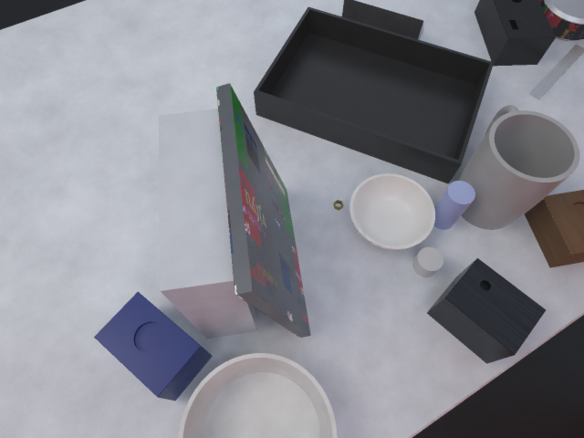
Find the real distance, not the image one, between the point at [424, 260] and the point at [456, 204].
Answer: 6.2 cm.
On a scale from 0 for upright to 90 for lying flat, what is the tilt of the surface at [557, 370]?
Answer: 90°.
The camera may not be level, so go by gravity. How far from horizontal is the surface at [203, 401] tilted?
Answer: 81°.
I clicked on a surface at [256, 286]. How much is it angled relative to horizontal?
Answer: 76°.
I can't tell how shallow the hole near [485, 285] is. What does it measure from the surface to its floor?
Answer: 0.6 cm.
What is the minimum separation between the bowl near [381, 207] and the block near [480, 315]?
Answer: 4.6 cm.
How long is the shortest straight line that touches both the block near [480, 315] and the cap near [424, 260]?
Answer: 1.7 cm.
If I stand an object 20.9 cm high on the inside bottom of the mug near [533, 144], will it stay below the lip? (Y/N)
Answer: N.
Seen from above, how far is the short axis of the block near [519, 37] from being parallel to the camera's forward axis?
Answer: 88°.
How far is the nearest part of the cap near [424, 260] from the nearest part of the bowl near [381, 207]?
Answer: 0.7 cm.
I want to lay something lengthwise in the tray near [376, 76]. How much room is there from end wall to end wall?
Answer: 23.4 cm.
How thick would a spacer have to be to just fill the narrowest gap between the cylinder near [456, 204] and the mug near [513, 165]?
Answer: 0.4 cm.
